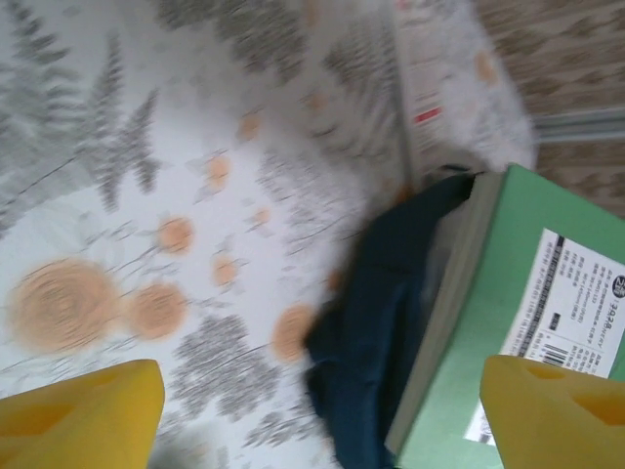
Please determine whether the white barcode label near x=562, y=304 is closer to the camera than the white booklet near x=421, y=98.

yes

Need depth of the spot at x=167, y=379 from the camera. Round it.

about 20 centimeters

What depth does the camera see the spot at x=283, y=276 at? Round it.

about 26 centimeters

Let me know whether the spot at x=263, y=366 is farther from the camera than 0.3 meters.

no

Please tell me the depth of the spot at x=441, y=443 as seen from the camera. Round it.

about 11 centimeters

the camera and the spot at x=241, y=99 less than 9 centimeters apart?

no

